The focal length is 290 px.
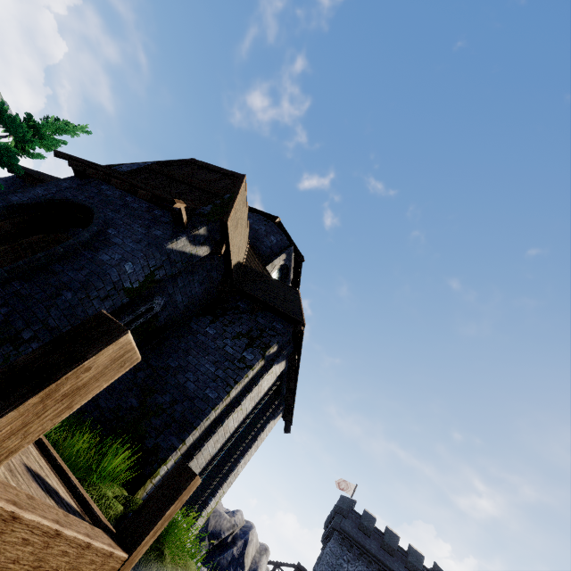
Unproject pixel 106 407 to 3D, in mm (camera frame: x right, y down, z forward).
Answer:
(-4516, 3074, 7207)

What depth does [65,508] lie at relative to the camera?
10.0 ft

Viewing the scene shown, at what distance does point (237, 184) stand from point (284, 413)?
9.54m

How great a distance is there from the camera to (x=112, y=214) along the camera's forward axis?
8562 mm

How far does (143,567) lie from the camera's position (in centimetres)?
434

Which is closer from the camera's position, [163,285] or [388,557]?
[163,285]

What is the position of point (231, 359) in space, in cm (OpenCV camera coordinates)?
(-159, 219, 841)

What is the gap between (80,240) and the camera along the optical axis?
23.2 feet

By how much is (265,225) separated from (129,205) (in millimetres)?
7298

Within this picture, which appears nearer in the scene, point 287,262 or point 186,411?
point 186,411

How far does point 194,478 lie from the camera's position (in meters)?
3.88

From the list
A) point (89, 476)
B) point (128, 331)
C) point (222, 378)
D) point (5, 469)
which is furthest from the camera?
point (222, 378)

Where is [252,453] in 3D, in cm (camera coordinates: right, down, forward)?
(-128, 660, 1121)

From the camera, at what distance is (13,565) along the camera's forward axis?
6.46 feet

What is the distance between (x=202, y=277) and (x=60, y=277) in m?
3.81

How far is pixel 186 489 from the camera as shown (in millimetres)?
3783

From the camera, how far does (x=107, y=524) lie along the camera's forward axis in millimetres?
3584

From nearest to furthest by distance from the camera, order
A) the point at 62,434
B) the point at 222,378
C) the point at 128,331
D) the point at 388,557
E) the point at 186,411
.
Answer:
the point at 128,331
the point at 62,434
the point at 186,411
the point at 222,378
the point at 388,557

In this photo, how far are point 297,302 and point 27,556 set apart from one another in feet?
30.8

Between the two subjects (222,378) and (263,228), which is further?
(263,228)

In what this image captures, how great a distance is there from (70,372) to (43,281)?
5.95 meters

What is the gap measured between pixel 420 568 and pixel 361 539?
5701 mm

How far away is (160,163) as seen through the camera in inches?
471
